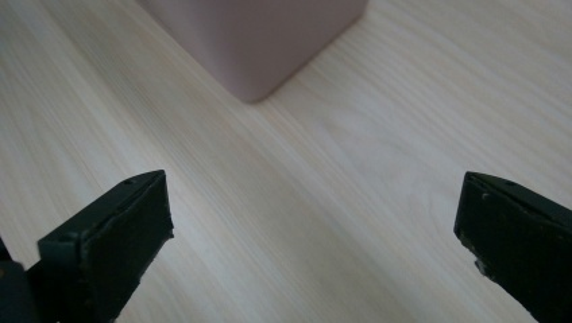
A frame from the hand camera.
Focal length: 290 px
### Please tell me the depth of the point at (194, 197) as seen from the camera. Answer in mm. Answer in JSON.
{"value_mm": 214}

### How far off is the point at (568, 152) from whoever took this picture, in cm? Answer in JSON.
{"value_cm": 20.3}

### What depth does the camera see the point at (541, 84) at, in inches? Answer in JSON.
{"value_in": 8.7}

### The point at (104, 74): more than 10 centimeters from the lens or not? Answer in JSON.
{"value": true}

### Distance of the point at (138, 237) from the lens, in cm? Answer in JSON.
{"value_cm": 7.2}

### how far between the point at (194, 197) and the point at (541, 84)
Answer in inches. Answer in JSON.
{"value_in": 10.8}

